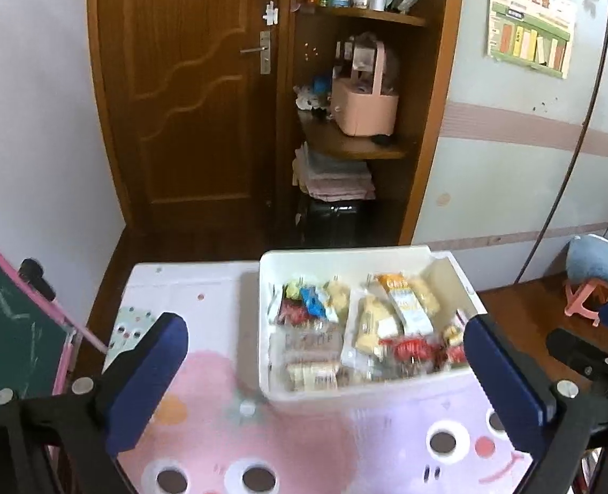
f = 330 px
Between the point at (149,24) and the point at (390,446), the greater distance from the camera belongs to the point at (149,24).
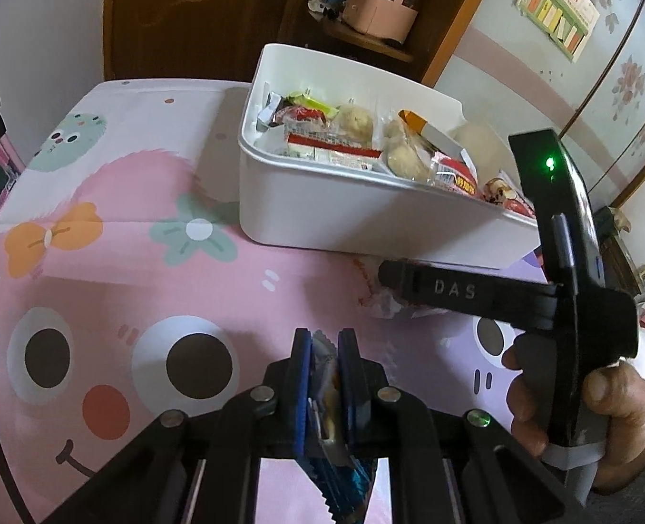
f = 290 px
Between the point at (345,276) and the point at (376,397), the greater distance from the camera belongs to the point at (345,276).
